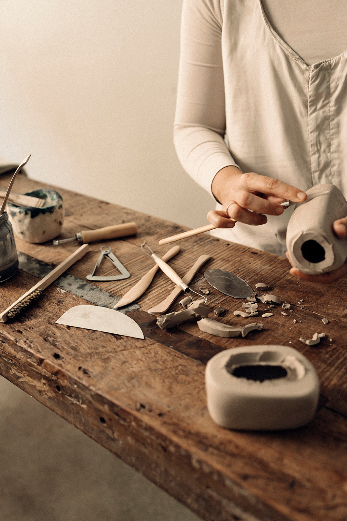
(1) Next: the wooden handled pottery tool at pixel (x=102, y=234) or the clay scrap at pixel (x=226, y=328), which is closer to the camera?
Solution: Measured from the camera, the closer of the wooden handled pottery tool at pixel (x=102, y=234) and the clay scrap at pixel (x=226, y=328) is the clay scrap.
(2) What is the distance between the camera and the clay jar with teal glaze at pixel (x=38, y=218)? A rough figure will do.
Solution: The clay jar with teal glaze at pixel (x=38, y=218) appears at a camera distance of 32 inches.
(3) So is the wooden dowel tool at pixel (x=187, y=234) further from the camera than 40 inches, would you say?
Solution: No.
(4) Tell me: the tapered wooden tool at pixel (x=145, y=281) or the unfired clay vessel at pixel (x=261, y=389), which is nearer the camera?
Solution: Measured from the camera, the closer of the tapered wooden tool at pixel (x=145, y=281) and the unfired clay vessel at pixel (x=261, y=389) is the unfired clay vessel.
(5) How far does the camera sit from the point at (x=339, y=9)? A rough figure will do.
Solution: Looking through the camera, the point at (x=339, y=9) is about 28 inches away.
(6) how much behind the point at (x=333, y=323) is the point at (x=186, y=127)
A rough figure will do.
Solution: From the camera, the point at (x=186, y=127) is more distant than the point at (x=333, y=323) by 10 inches.
